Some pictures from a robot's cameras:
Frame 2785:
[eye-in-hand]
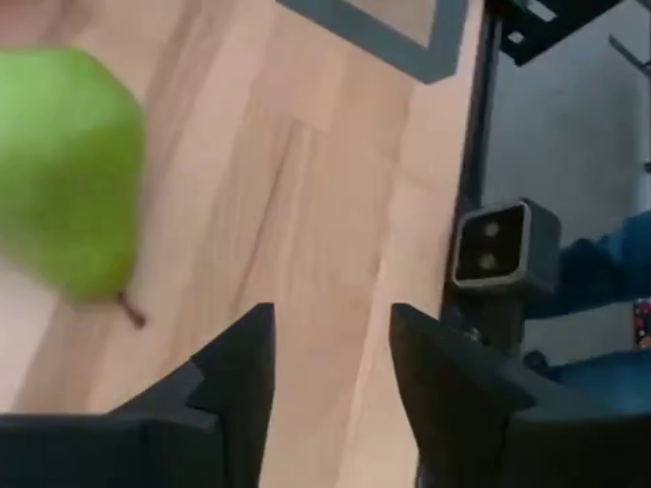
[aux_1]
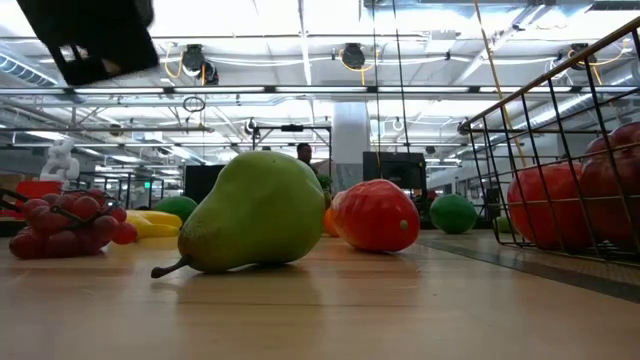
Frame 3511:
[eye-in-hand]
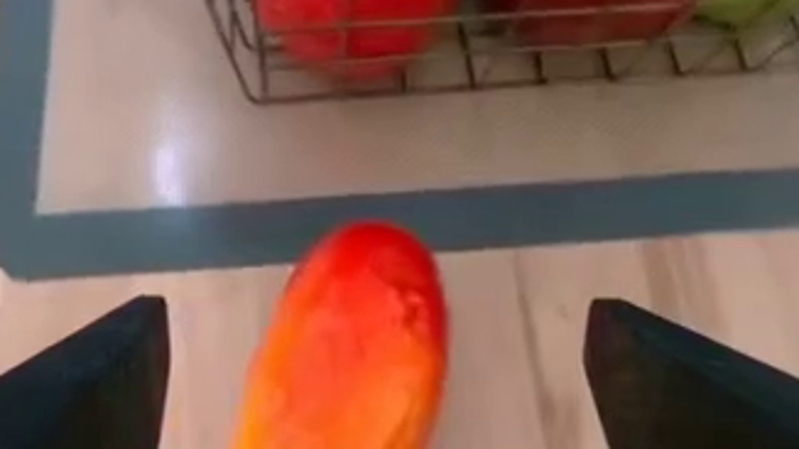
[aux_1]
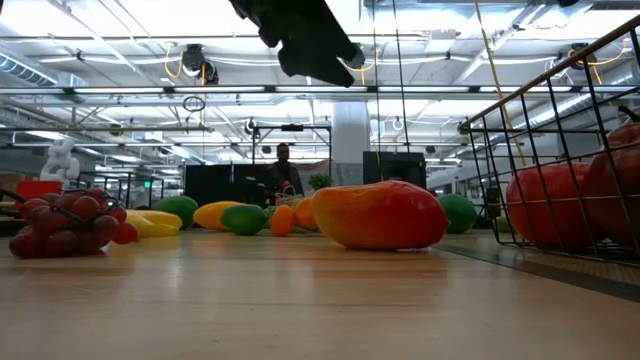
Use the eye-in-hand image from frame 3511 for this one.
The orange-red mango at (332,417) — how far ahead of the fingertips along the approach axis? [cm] 8.3 centimetres.
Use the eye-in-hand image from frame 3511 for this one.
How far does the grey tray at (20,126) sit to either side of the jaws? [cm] Left by 12.7 centimetres.
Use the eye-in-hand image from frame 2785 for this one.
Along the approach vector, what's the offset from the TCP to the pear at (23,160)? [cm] 2.7 centimetres.
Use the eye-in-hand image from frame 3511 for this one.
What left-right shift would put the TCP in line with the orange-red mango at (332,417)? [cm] Left by 0.4 centimetres.
